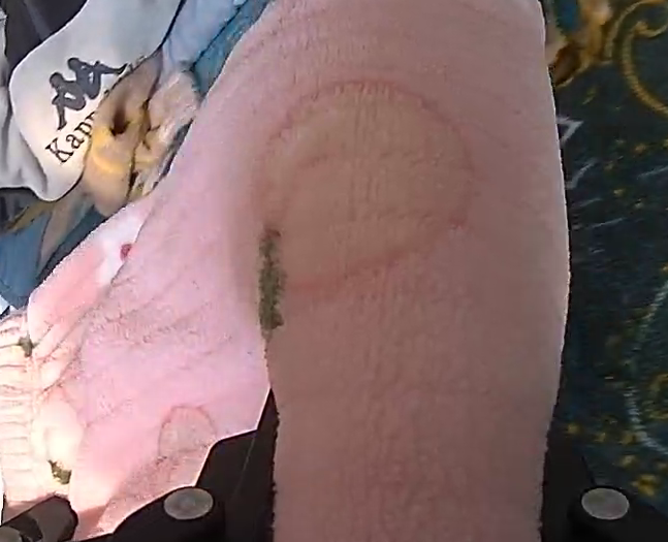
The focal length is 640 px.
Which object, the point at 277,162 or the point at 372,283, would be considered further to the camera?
the point at 277,162

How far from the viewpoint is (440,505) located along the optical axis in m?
0.077

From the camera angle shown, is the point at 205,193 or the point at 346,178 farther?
the point at 205,193

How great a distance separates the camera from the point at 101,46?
1.696 feet

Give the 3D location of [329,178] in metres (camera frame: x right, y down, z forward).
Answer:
(-0.001, -0.017, 0.112)

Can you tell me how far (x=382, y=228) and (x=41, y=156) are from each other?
1.804ft

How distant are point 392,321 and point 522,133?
5.3cm

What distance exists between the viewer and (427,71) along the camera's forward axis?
0.121 metres

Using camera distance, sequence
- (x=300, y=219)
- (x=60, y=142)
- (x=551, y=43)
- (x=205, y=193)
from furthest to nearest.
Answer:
1. (x=60, y=142)
2. (x=551, y=43)
3. (x=205, y=193)
4. (x=300, y=219)

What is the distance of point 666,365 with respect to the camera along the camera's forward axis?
0.188 m

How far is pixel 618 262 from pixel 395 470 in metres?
0.164

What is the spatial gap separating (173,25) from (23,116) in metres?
0.169

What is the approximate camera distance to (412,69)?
121 millimetres

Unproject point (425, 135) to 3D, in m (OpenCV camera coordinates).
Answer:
(0.016, -0.024, 0.111)

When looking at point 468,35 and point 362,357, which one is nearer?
point 362,357

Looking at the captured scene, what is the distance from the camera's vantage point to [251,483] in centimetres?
8.7

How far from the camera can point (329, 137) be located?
0.117m

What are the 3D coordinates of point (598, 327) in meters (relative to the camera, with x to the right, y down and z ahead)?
(0.093, 0.021, 0.211)

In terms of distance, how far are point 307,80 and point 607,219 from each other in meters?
0.142

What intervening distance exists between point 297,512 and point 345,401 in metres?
0.018

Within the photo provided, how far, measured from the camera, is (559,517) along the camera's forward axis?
0.256 feet

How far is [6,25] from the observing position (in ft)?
1.784

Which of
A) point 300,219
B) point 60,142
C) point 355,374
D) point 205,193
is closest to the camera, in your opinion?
point 355,374
